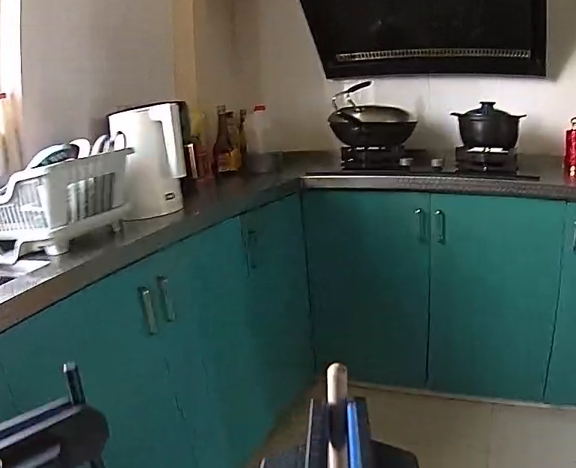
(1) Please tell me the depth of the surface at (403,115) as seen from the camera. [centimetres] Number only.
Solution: 153.7
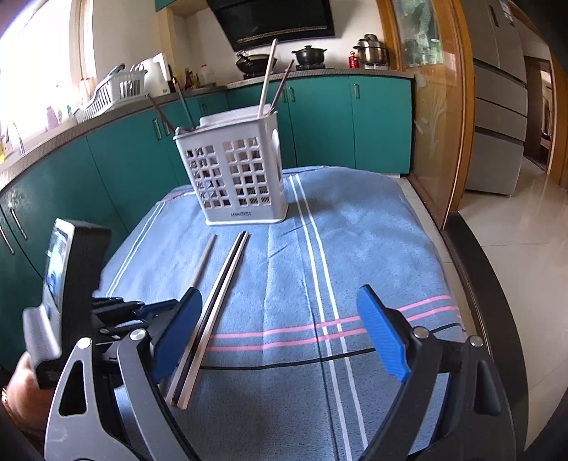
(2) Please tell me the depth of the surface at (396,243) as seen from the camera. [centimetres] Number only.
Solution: 25.2
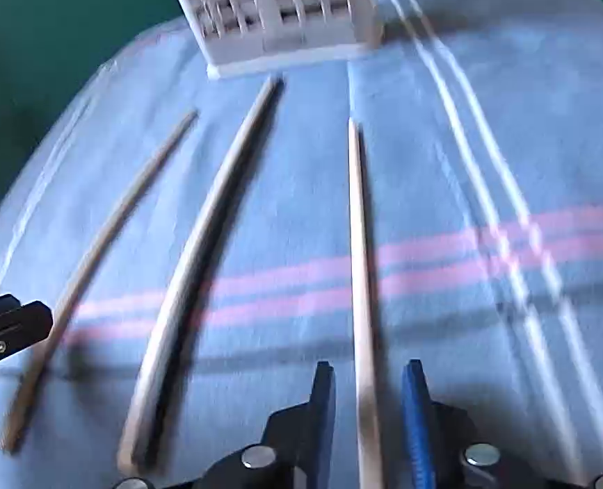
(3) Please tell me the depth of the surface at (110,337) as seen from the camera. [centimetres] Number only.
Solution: 18.2
